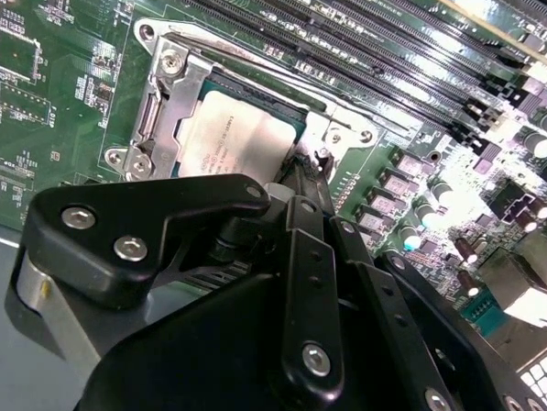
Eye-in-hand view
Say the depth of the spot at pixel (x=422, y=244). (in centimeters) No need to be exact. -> 18 cm.
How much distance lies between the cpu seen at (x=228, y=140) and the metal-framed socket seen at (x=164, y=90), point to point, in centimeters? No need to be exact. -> 3 cm.
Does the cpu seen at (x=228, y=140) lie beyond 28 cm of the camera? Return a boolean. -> False
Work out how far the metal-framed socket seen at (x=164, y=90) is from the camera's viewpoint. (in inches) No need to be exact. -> 6 in.
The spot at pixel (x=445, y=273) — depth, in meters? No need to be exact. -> 0.19 m.
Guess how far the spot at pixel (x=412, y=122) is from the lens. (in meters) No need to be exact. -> 0.15 m.
